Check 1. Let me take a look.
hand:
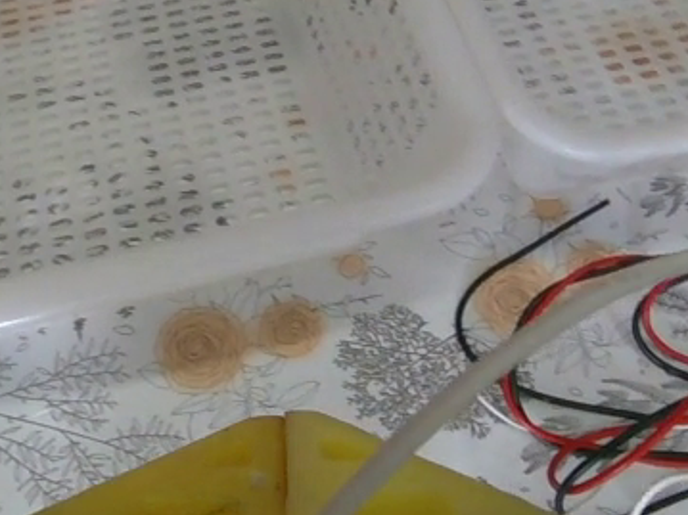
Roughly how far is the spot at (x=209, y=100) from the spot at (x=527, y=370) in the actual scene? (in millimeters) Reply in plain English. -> The estimated distance from the spot at (x=527, y=370) to the spot at (x=209, y=100) is 207 millimeters.
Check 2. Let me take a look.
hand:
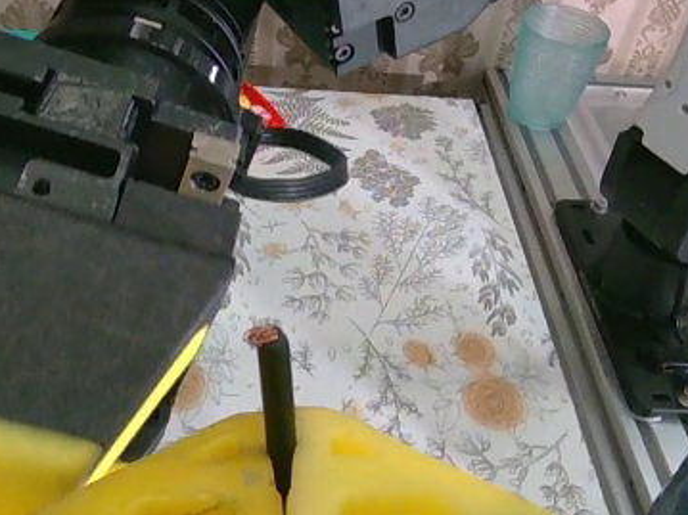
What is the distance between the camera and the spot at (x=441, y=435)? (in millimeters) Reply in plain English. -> The z-distance from the camera to the spot at (x=441, y=435) is 475 millimeters.
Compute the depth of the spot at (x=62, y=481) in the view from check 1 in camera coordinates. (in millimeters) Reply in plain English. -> The camera depth at the spot at (x=62, y=481) in the view from check 1 is 308 millimeters.
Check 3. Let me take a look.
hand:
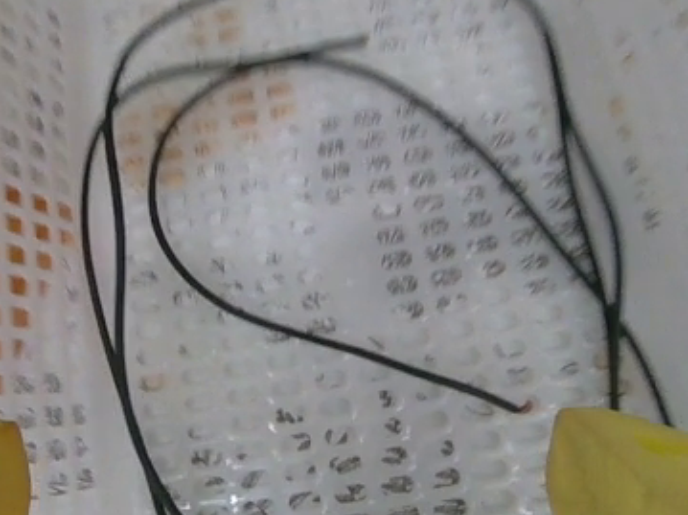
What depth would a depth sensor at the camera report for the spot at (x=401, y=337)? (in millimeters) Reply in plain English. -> In this image, the depth of the spot at (x=401, y=337) is roughly 273 millimeters.
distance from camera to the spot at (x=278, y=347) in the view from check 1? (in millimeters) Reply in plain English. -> The camera is separated from the spot at (x=278, y=347) in the view from check 1 by 340 millimeters.
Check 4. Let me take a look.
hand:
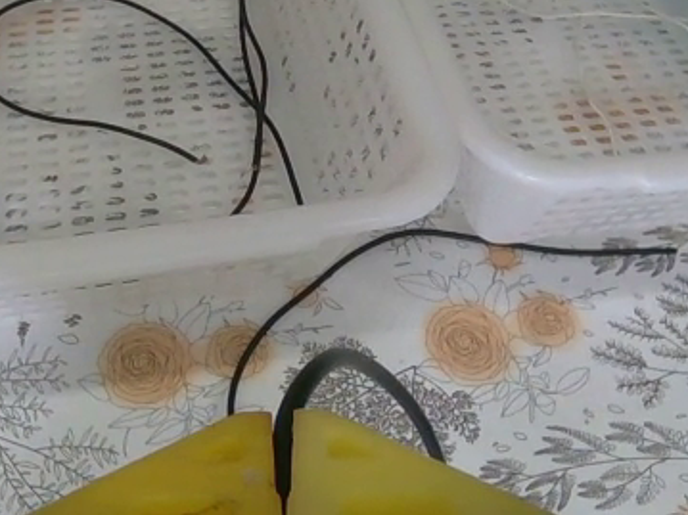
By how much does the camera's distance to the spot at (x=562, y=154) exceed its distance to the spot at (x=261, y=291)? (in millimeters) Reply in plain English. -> The spot at (x=562, y=154) sits deeper in the scene than the spot at (x=261, y=291), by 68 millimeters.
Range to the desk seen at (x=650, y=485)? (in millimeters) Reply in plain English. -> The estimated depth of the desk seen at (x=650, y=485) from the camera is 333 millimeters.
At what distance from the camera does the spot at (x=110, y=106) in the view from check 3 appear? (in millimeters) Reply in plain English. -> The spot at (x=110, y=106) in the view from check 3 lies at roughly 290 millimeters from the camera.
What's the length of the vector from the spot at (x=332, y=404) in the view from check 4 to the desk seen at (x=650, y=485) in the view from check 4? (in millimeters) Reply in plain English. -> The desk seen at (x=650, y=485) in the view from check 4 lies at a distance from the spot at (x=332, y=404) in the view from check 4 of about 136 millimeters.
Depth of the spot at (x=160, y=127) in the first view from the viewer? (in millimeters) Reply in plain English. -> The spot at (x=160, y=127) in the first view is at a depth of 382 millimeters.
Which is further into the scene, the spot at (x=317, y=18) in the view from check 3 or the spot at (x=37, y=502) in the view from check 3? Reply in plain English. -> Of the spot at (x=317, y=18) in the view from check 3 and the spot at (x=37, y=502) in the view from check 3, the more distant from the viewpoint is the spot at (x=317, y=18) in the view from check 3.
